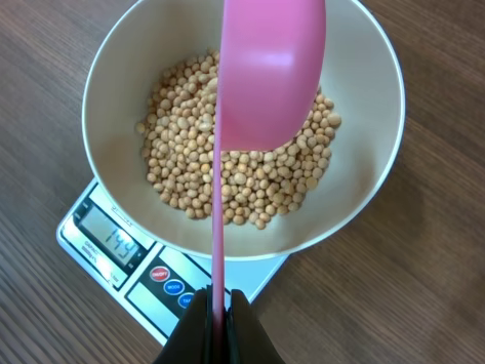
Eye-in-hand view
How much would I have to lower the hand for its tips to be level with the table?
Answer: The drop is 16.2 cm.
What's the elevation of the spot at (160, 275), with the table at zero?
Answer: It's 1.8 cm up.
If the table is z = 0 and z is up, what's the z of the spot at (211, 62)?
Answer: Its height is 5.4 cm.
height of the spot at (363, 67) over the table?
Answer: Its height is 8.4 cm.
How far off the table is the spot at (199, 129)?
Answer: Its height is 6.0 cm.
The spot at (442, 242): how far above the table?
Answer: It's 0.0 cm up.
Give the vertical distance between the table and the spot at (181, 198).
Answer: Its height is 5.0 cm.
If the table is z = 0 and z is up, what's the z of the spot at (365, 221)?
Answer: Its height is 0.0 cm.
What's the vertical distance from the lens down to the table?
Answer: It's 26.2 cm up.
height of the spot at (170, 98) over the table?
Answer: Its height is 5.7 cm.
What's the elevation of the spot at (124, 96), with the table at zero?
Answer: Its height is 7.5 cm.
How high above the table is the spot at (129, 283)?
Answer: Its height is 1.6 cm.
